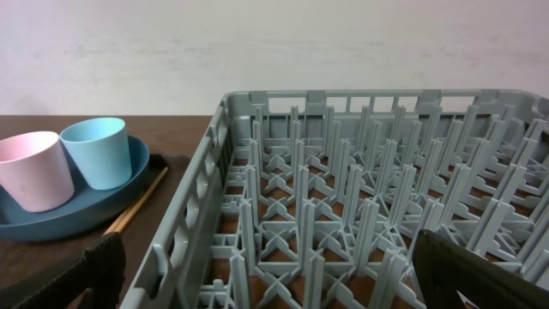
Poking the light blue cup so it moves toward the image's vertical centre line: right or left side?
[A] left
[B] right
A

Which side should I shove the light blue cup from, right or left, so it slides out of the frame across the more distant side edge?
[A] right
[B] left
B

